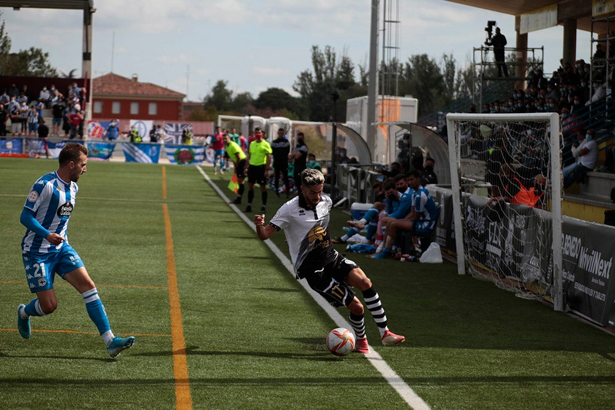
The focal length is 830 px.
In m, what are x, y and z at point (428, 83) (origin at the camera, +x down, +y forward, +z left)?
(-10.73, 73.06, -10.70)

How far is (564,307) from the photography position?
10000 millimetres

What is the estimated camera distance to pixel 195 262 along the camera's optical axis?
12641mm

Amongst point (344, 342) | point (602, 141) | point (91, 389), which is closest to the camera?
point (91, 389)

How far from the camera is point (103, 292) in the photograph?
32.5 feet

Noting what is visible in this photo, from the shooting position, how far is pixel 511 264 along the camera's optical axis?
37.9 feet

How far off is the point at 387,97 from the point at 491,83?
525 inches

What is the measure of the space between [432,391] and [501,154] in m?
7.28

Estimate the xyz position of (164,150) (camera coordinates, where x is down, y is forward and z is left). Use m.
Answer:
(-3.14, 47.34, 8.20)

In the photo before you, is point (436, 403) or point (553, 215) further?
point (553, 215)

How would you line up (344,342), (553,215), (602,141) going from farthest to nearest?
(602,141)
(553,215)
(344,342)

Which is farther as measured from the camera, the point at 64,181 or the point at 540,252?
the point at 540,252

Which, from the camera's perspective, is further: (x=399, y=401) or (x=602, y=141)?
(x=602, y=141)

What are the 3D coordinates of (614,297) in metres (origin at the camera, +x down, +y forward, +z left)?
(1.00, 8.85, -3.30)

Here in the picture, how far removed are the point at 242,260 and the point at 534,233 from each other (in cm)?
462

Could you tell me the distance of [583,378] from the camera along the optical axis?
702 centimetres

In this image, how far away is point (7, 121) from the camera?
152ft

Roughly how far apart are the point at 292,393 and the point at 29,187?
20.7 m

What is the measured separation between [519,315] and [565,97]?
50.8ft

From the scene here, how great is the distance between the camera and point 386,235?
45.4ft

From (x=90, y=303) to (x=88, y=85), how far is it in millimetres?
49702

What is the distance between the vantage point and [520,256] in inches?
444

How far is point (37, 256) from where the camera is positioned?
6828 millimetres
